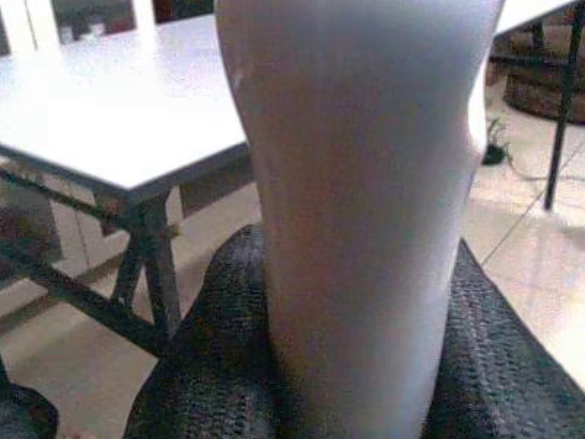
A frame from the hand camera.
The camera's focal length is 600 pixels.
What's the range from the camera to point (238, 290)?
roughly 6.6 centimeters
How far off is point (25, 158) from whoever took this picture?
roughly 55.6 centimeters
how far apart point (482, 311) and point (299, 315)
roughly 2.4 centimeters
